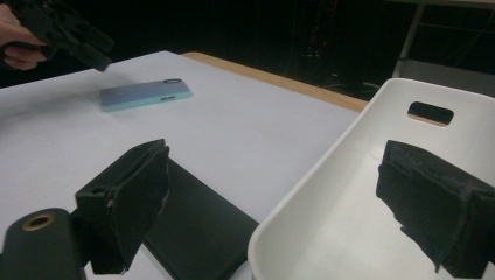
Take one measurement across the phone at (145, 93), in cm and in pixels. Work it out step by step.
Actual size: about 14.3 cm
Edges: (100, 101), (186, 87)
Apparent size = sqrt((186 - 100)^2 + (101 - 87)^2) = 87 px
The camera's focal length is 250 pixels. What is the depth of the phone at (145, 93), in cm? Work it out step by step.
Distance from the camera = focal length * actual size / apparent size = 250 * 14.3 / 87 = 41.1 cm
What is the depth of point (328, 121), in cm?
38.5
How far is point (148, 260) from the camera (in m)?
0.199
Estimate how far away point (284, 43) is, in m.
1.510
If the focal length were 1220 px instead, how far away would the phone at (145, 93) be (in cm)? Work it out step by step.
Distance from the camera = focal length * actual size / apparent size = 1220 * 14.3 / 87 = 200.5 cm
